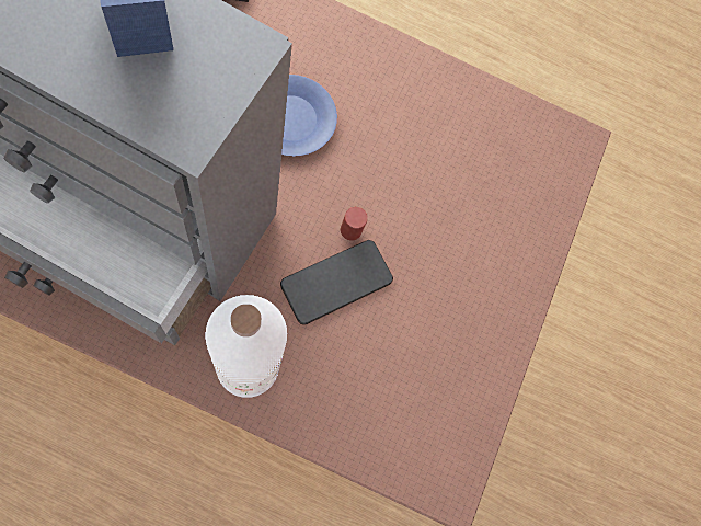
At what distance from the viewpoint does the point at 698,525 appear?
1.731 m

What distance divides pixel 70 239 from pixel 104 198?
0.166m

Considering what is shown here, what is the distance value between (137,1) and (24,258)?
39.1 centimetres

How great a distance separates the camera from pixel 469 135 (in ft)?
3.648

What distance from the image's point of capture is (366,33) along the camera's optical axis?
1.142 meters

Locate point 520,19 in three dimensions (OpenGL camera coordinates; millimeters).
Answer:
(537, 769, -2124)

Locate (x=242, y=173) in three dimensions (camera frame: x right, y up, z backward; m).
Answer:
(-0.112, 0.093, -0.699)

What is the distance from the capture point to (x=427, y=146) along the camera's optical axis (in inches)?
43.11

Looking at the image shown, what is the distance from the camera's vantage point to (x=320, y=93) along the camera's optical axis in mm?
1081

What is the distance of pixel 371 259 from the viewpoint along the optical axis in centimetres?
101.6

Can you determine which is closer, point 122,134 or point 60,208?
point 122,134

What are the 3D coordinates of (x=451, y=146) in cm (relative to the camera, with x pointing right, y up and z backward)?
(16.6, 19.1, -110.1)

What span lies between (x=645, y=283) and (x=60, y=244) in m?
1.603

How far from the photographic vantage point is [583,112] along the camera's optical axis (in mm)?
2054

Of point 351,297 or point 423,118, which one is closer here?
point 351,297

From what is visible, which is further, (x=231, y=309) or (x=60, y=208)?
(x=60, y=208)

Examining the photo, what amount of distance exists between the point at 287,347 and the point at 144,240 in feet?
0.820

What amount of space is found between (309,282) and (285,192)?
0.150 meters

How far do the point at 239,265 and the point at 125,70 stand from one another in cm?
41.7

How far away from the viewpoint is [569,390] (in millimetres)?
1789

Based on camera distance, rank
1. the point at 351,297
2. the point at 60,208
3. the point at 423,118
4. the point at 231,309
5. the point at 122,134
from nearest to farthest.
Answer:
the point at 122,134, the point at 231,309, the point at 60,208, the point at 351,297, the point at 423,118

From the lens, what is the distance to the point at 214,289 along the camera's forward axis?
925mm

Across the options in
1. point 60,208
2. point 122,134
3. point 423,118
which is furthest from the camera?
point 423,118
